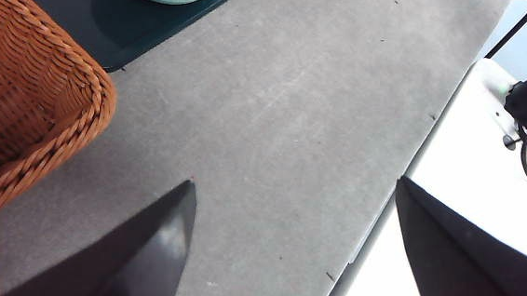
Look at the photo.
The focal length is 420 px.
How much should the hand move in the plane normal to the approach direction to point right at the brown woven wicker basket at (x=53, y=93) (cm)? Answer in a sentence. It's 17.7 cm left and 4.0 cm down.
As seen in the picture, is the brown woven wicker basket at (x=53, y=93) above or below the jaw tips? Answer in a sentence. The brown woven wicker basket at (x=53, y=93) appears above the jaw tips in the picture.
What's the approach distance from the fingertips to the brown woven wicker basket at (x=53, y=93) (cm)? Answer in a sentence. That'd be 18.2 cm.
